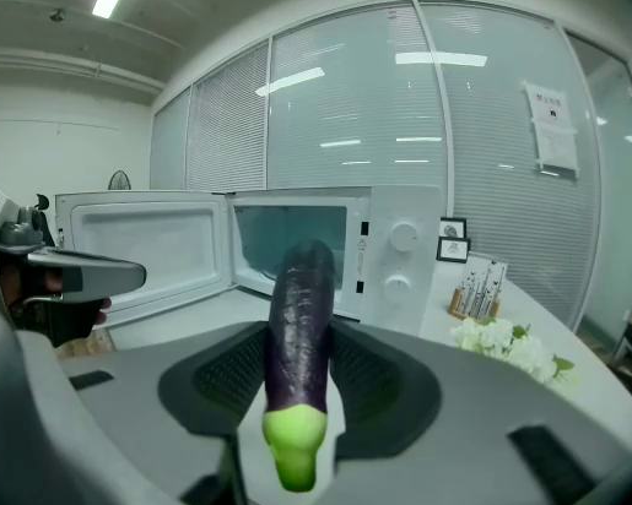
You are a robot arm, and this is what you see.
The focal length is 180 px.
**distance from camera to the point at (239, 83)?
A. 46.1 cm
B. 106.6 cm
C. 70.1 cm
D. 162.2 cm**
B. 106.6 cm

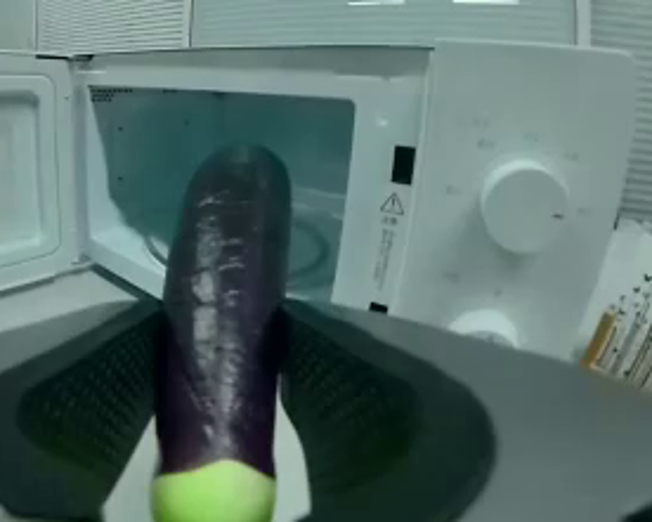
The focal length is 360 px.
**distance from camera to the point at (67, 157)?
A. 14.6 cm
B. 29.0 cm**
B. 29.0 cm

